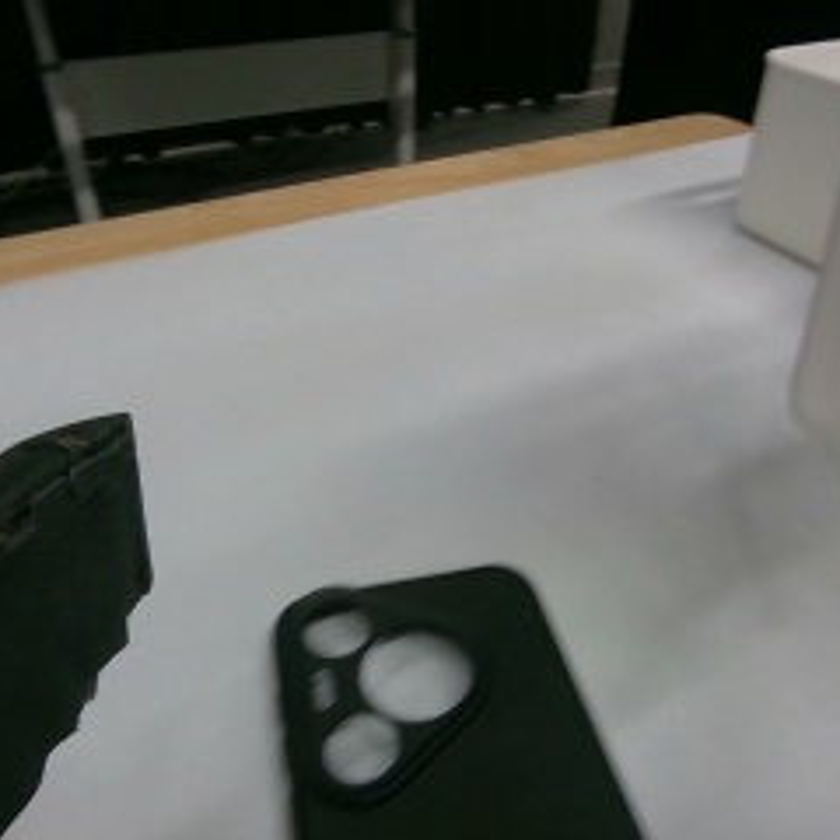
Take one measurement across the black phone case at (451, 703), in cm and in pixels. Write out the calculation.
Physical span ≈ 7.7 cm
Edges: (281, 703), (582, 703)
Span in pixels = 582 − 281 = 301 px
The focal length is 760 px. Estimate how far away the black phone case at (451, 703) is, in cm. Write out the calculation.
Distance = focal length × physical span / span in pixels = 760 × 7.7 / 301 = 19.4 cm
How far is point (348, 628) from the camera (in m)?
0.213
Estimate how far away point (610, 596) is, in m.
0.236
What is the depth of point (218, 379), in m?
0.315
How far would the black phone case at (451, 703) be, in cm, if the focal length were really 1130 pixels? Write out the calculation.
Distance = focal length × physical span / span in pixels = 1130 × 7.7 / 301 = 28.9 cm
